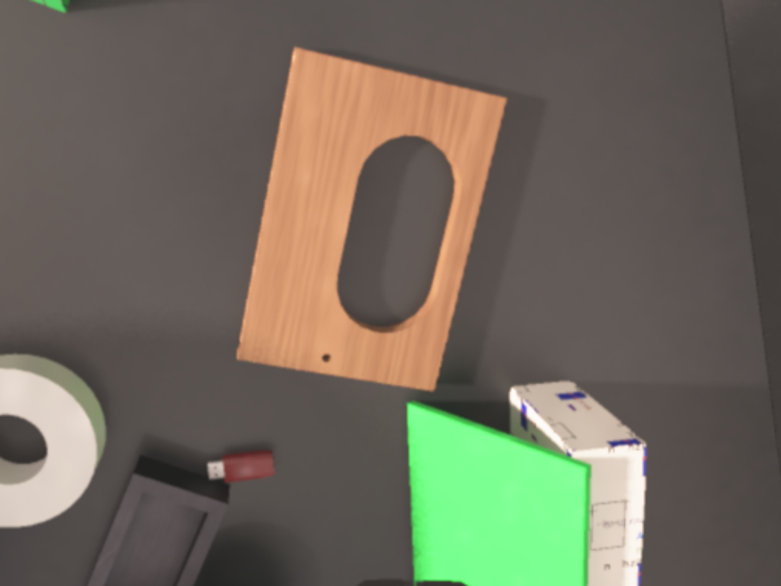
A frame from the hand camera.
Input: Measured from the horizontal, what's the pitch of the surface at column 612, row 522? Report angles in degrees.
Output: 0
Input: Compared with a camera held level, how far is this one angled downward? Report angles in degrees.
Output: 73
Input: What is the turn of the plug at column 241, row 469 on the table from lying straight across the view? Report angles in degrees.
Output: 4
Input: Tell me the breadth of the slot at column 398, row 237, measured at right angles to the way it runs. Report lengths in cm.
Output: 4.5
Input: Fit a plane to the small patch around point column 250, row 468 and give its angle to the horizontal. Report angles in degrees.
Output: 1
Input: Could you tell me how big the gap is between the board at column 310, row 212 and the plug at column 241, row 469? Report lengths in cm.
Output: 4.3
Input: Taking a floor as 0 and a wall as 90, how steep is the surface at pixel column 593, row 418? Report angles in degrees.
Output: 90
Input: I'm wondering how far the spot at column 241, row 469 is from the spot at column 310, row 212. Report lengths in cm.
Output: 12.2
